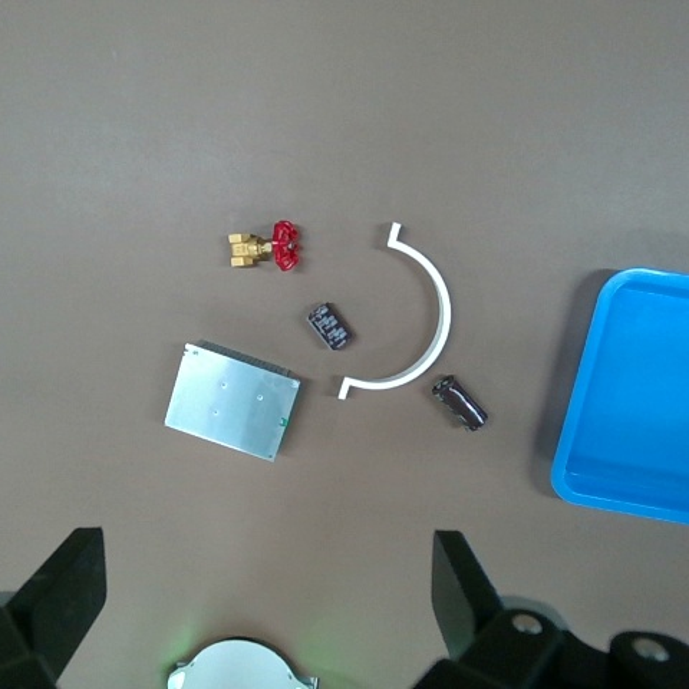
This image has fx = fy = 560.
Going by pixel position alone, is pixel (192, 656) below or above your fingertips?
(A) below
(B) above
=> (A) below
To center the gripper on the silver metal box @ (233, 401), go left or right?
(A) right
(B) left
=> (B) left
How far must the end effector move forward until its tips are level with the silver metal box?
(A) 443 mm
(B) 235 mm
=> (A) 443 mm
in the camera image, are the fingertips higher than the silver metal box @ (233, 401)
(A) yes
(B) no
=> (B) no
